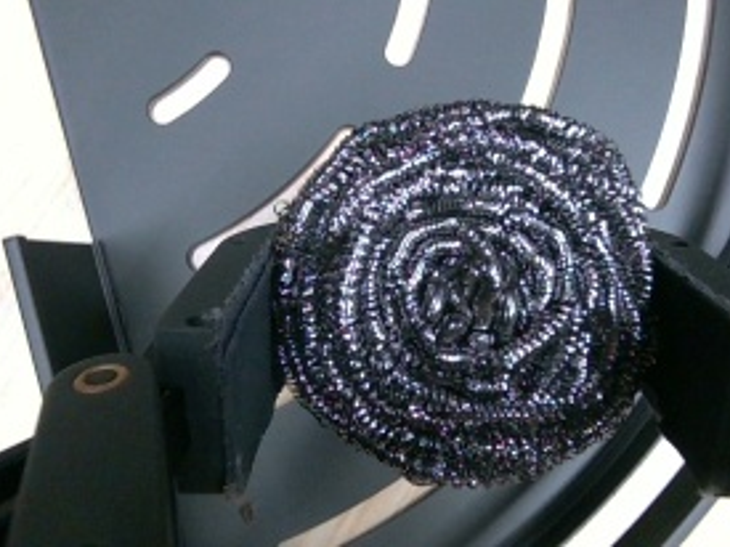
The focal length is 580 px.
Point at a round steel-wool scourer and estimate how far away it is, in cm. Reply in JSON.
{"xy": [460, 248], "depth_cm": 7.6}
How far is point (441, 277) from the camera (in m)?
0.076
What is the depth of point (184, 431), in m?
0.069
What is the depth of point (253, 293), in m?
0.079
